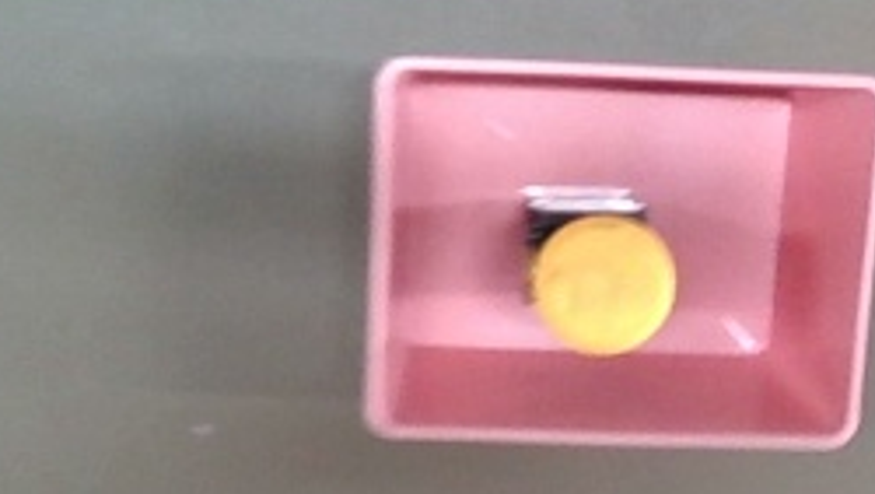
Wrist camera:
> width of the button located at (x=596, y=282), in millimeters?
41 millimeters
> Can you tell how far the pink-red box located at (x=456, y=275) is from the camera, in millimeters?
455 millimeters
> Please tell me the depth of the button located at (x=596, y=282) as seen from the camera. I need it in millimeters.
376 millimeters
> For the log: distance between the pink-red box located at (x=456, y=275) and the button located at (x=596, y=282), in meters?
0.089 meters
